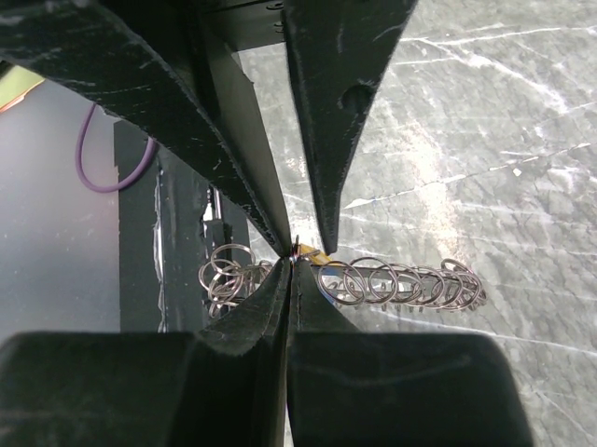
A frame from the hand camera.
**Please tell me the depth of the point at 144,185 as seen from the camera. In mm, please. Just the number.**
426

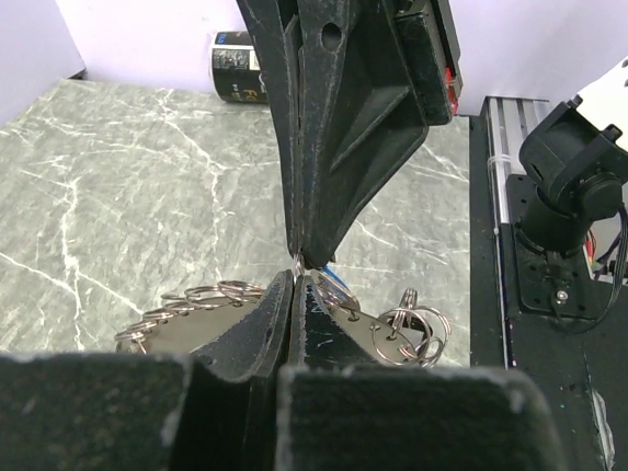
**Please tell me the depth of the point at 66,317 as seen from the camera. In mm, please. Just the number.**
428

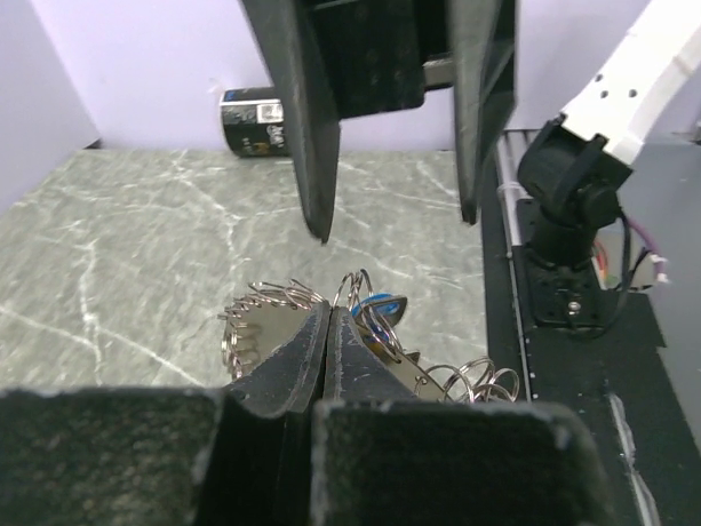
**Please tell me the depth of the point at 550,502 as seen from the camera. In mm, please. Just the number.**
29

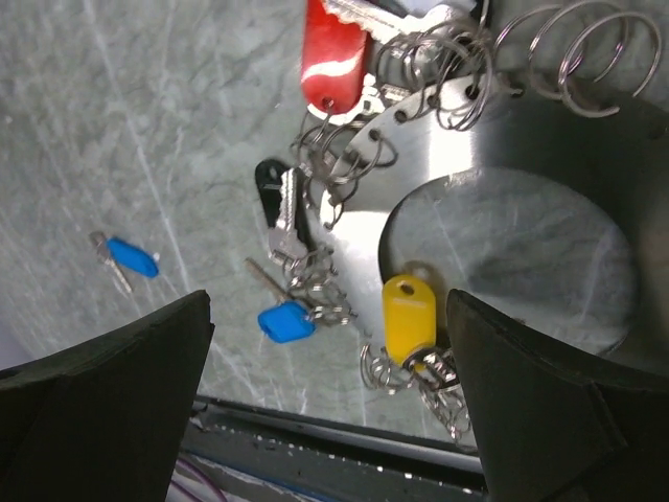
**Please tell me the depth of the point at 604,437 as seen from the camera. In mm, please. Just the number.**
60

